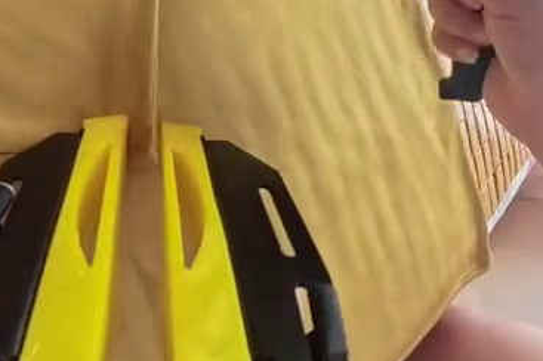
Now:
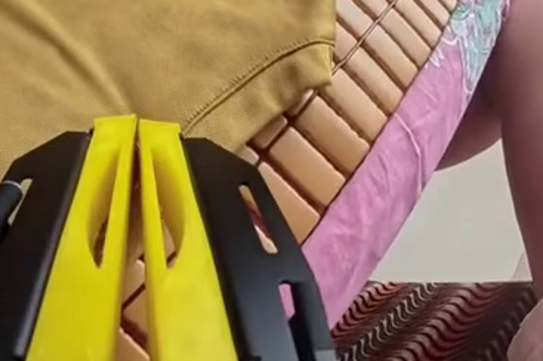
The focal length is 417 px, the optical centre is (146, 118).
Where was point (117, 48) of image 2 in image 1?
[361, 218]
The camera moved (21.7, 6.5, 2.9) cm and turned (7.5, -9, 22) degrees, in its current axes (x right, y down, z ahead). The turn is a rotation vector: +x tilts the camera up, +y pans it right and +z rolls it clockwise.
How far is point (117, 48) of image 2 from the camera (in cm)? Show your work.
Match in image 1: (361, 218)
Lens distortion: too large to triangulate
Depth ≈ 19.4 cm
